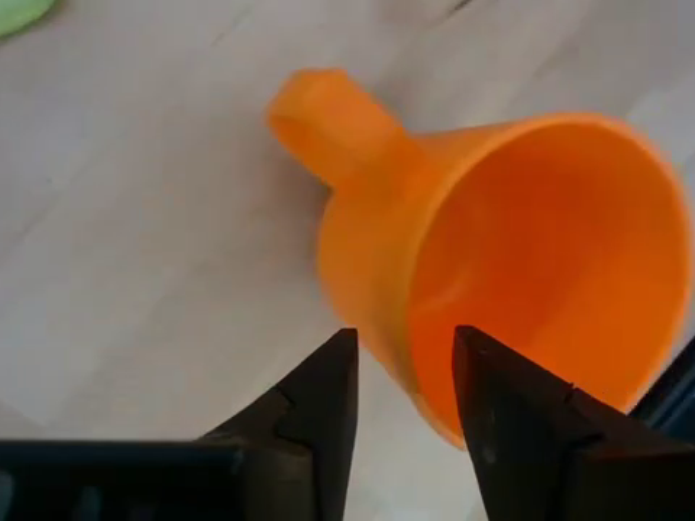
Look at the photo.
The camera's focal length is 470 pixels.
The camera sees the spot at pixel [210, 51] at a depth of 6 in.
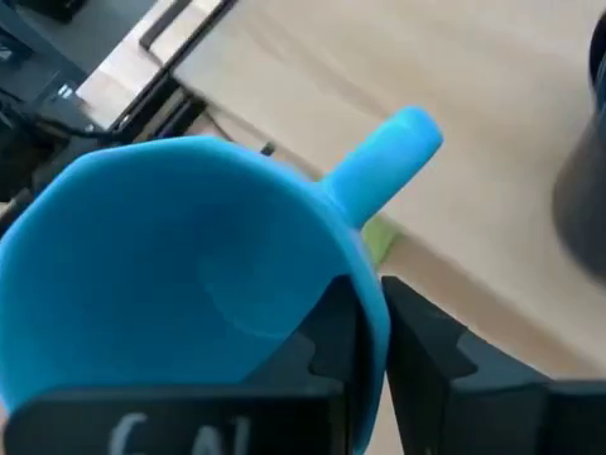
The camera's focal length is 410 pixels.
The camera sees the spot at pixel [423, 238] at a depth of 8 in.
